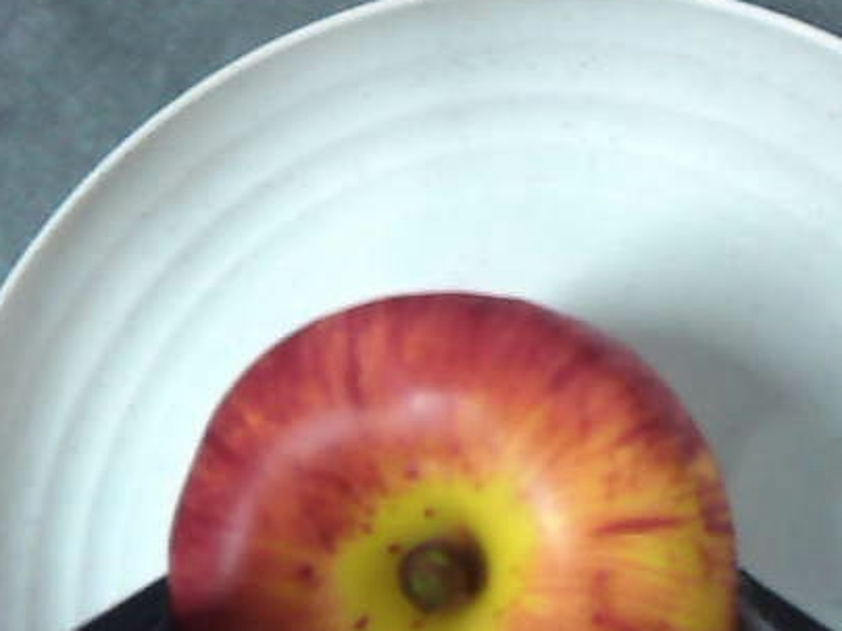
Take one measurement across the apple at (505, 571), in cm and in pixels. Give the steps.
Actual span ≈ 6.2 cm
Endpoints: (173, 606), (735, 548)
Span in the image = √((735 - 173)² + (606 - 548)²) = 565 px
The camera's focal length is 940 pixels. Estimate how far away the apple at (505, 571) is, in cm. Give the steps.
Distance = focal length · actual span / span in the image = 940 · 6.2 / 565 = 10.3 cm
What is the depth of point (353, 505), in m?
0.098
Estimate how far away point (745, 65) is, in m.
0.148
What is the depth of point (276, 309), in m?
0.178
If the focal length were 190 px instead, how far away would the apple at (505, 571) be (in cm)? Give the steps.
Distance = focal length · actual span / span in the image = 190 · 6.2 / 565 = 2.1 cm
